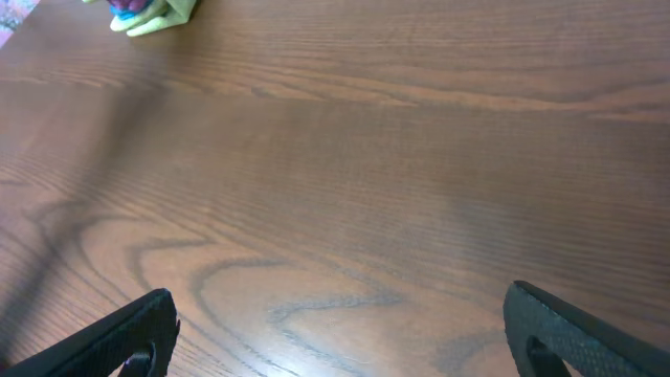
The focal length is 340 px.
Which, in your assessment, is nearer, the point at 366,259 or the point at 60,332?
the point at 366,259

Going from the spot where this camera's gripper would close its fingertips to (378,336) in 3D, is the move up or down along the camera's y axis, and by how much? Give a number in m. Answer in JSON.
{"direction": "down", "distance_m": 0.079}

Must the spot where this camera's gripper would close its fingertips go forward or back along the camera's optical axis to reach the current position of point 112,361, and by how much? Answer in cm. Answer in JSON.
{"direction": "back", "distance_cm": 2.5}

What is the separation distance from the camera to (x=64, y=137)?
1.692 feet

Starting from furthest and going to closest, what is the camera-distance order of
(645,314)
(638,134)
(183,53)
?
(183,53) > (638,134) > (645,314)

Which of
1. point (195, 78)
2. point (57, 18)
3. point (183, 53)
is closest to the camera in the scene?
point (195, 78)

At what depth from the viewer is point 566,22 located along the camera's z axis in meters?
0.318

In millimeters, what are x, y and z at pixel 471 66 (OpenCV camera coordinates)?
(137, -118, 332)

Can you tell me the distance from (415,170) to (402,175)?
12 millimetres

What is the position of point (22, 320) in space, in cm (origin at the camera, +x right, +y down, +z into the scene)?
(-35.4, 15.4, 38.6)

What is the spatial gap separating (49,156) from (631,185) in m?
0.698

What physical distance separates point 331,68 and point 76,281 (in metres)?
0.380

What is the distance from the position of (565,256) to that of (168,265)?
356 millimetres

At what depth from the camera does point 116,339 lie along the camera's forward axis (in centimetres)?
7.2

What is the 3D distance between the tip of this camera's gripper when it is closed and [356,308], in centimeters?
18.9

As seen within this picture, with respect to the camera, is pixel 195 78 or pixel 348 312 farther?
pixel 195 78

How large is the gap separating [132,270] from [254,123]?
21.0 cm

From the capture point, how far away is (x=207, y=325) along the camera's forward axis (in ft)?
1.012

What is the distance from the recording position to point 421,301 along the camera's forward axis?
10.19 inches

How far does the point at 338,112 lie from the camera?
0.362m

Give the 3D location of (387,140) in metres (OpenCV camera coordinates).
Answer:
(0.054, -0.044, 0.327)

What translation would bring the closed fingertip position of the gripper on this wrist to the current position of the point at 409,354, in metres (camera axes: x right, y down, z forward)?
(0.057, 0.087, 0.152)

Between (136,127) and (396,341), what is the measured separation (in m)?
0.432

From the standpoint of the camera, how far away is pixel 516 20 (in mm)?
337

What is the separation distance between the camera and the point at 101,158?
0.464m

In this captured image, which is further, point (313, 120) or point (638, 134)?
point (313, 120)

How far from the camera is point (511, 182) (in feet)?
0.897
